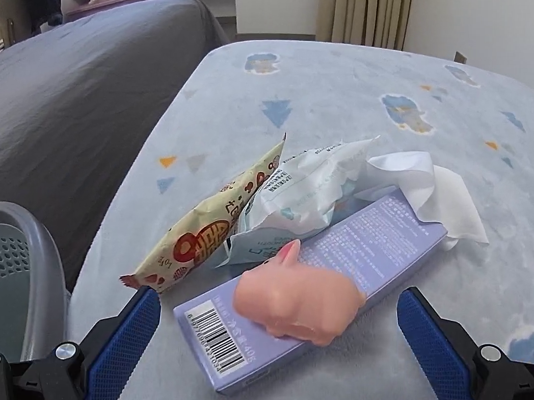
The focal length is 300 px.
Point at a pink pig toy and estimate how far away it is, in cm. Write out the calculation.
Position in the image: (300, 300)
Edges: (255, 267), (342, 332)
Span in pixels = sqrt((342 - 255)^2 + (332 - 267)^2) = 109 px
Real span: about 4.0 cm
Depth = focal length * real span / span in pixels = 300 * 4.0 / 109 = 11.0 cm
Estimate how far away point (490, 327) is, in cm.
14.6
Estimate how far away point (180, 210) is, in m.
0.209
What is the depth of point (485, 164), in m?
0.254
